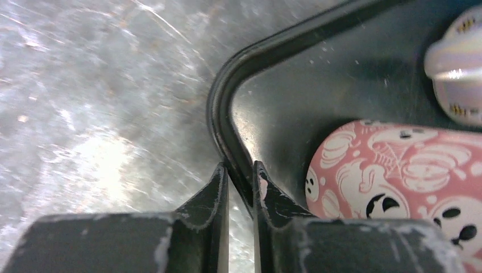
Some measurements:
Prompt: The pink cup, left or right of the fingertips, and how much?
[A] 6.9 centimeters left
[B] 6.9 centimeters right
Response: [B]

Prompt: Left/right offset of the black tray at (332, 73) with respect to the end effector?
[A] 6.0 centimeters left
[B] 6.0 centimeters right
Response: [B]

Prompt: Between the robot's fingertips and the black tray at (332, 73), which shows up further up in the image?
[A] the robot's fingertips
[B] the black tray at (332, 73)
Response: [B]

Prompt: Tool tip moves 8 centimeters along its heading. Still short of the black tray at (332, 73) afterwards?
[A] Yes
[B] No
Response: [B]

